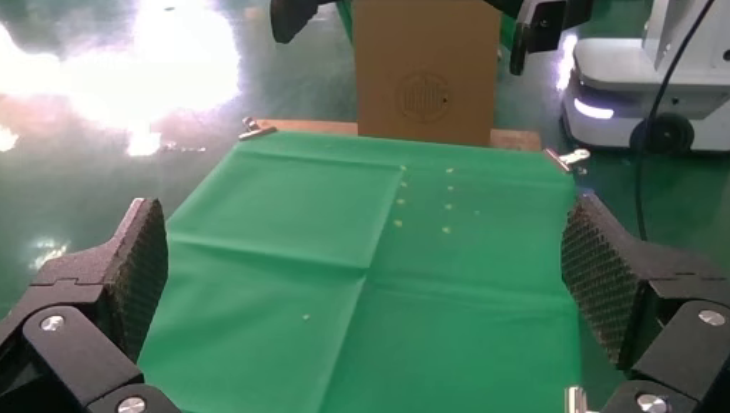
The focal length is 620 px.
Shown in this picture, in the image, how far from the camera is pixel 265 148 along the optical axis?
116.8 cm

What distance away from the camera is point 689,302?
11.6 cm

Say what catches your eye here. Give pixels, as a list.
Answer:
- upright brown box (425, 70)

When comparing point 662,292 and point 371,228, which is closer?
point 662,292

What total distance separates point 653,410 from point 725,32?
2.229 meters

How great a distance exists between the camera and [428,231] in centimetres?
97.1

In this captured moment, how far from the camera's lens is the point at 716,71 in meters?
2.023

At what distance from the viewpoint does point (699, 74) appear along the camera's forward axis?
202.5 cm

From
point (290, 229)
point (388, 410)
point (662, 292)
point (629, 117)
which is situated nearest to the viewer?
point (662, 292)

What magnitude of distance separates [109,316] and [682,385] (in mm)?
100

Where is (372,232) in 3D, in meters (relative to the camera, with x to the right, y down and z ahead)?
(0.010, 0.040, 0.965)

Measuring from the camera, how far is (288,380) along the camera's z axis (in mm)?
725

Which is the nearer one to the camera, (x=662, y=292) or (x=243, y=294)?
(x=662, y=292)

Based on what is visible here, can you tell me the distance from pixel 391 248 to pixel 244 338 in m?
0.266

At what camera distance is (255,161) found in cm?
113.1

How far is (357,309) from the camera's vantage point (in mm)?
826

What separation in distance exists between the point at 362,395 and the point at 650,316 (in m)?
0.623

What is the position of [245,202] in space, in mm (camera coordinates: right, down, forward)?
(-200, -6, 1025)
